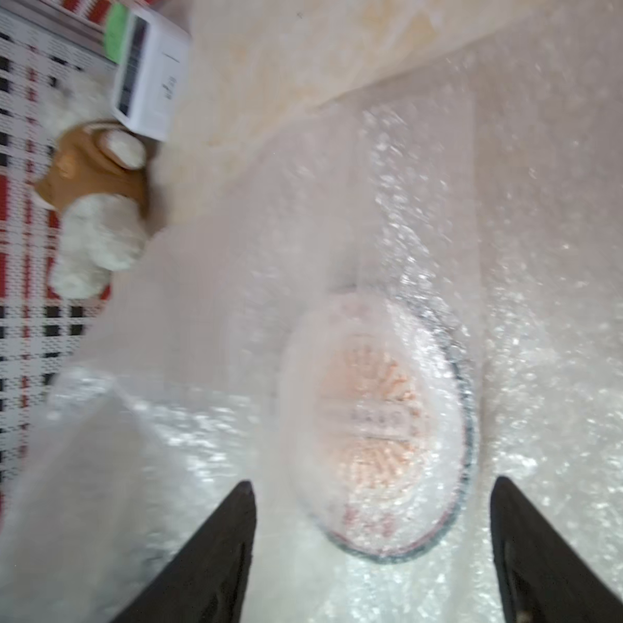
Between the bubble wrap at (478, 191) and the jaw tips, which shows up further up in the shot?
the bubble wrap at (478, 191)
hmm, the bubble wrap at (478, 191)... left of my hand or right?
right
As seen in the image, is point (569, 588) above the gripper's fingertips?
no
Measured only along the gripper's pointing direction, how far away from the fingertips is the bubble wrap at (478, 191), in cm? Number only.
16.3
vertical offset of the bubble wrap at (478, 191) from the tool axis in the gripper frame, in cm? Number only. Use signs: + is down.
-5.1
